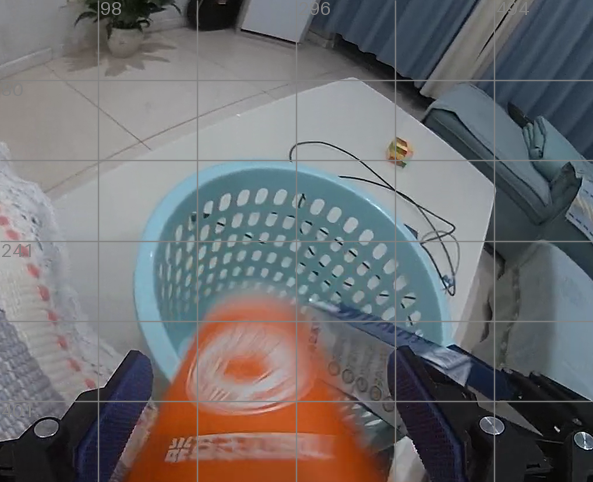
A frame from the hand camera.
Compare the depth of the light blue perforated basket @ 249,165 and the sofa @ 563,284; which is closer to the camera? the light blue perforated basket
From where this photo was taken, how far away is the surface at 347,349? 6.7 inches
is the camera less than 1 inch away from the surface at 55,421 nope
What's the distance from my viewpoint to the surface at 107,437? 2.7 inches
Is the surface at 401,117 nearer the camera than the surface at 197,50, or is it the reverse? the surface at 401,117
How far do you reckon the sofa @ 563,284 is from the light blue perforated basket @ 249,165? 45.7 inches
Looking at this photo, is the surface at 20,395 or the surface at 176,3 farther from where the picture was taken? the surface at 176,3
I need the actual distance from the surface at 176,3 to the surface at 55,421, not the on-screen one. 96.1 inches
